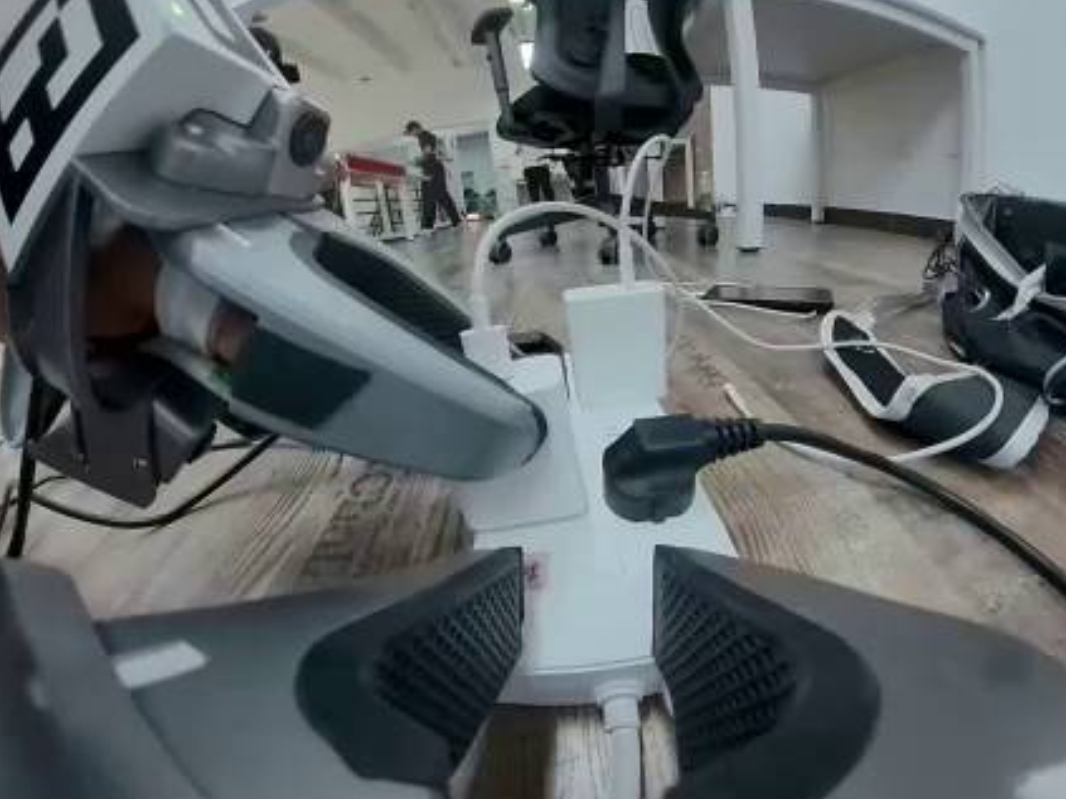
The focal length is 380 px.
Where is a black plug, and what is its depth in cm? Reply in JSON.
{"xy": [653, 465], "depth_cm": 12.5}
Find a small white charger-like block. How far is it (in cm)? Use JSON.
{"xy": [613, 321], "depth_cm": 19.0}
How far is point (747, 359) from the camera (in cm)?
32.0
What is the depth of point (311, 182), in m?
0.108
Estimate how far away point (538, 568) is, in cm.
11.6
